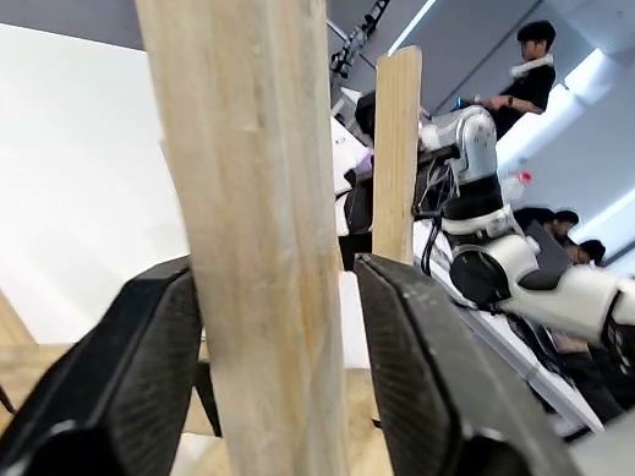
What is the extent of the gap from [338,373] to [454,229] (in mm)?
332

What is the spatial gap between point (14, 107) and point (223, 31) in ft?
1.459

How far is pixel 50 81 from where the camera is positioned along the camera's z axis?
17.55 inches

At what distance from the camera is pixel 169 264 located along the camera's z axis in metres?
0.084

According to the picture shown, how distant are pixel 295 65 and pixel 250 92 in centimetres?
1.3

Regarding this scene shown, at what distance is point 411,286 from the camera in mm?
78

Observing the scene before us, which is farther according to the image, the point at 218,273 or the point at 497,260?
the point at 497,260

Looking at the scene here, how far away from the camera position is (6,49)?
1.407 feet

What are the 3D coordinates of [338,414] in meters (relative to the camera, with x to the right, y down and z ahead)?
(0.006, 0.050, 0.105)

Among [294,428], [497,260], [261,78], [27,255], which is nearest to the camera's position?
[261,78]

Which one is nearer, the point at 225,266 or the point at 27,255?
the point at 225,266

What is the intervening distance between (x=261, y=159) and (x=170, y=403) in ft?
0.162

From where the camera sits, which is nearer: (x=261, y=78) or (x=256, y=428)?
(x=261, y=78)

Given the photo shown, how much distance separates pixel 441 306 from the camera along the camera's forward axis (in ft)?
0.231

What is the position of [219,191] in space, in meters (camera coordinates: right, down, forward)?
(-0.019, -0.009, 0.072)

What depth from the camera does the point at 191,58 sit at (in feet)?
0.218

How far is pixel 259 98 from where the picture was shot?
68 millimetres

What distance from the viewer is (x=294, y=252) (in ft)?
0.253

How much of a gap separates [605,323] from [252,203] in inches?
15.46

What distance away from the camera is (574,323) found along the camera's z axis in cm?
36.1

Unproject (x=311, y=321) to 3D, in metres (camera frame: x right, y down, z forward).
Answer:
(-0.001, 0.019, 0.086)

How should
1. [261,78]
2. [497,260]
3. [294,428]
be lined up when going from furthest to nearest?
[497,260], [294,428], [261,78]

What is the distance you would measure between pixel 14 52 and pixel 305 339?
0.566 meters
